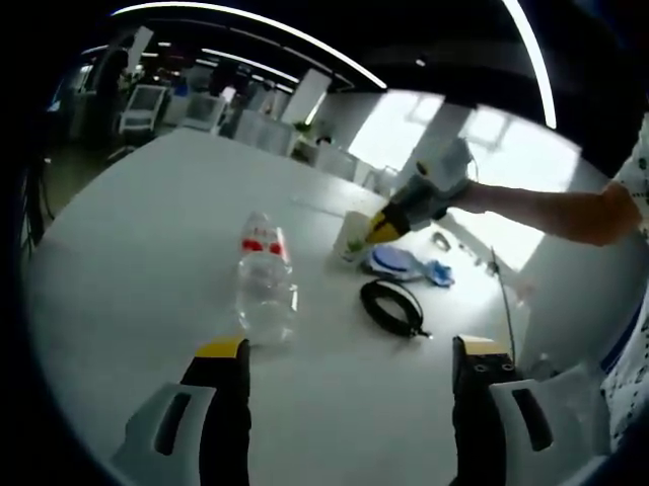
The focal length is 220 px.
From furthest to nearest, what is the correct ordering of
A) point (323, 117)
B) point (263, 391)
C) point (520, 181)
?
1. point (323, 117)
2. point (520, 181)
3. point (263, 391)

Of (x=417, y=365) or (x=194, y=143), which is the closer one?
(x=417, y=365)

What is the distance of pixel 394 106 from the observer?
3.526m

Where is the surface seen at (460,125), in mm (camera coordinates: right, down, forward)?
(1707, -1847, 2456)

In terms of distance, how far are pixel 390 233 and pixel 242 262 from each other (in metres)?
0.210

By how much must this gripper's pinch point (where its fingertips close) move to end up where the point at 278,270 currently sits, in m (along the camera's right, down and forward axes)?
(-0.055, -0.032, 0.054)

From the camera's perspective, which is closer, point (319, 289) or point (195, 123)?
point (319, 289)

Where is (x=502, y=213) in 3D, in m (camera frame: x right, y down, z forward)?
(0.258, -0.061, 0.282)

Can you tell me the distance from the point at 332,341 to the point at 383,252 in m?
0.291

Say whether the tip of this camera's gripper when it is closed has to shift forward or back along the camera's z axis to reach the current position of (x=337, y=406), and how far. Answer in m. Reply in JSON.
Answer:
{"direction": "forward", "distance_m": 0.024}

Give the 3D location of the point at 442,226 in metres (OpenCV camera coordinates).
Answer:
(1.259, -0.306, 2.584)

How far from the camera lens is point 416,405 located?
0.179 meters

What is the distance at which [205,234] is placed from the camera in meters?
0.240

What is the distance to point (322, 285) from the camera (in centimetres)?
29.0

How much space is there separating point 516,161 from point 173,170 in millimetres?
3016

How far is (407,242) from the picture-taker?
722 millimetres

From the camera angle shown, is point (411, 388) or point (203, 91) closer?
point (411, 388)

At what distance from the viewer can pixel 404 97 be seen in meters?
3.346

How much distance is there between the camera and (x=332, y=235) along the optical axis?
44.3 centimetres

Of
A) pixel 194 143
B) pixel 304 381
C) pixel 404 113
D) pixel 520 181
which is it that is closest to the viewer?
pixel 304 381

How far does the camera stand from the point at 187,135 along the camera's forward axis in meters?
0.554

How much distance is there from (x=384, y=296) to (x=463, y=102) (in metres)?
3.598

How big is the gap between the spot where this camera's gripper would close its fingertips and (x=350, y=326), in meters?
0.129

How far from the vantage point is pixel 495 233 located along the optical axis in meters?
2.026

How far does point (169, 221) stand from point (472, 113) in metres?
3.556

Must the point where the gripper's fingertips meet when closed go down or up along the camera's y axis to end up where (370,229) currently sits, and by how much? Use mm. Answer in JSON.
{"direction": "up", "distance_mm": 82}

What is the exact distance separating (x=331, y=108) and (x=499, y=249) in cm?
566.7
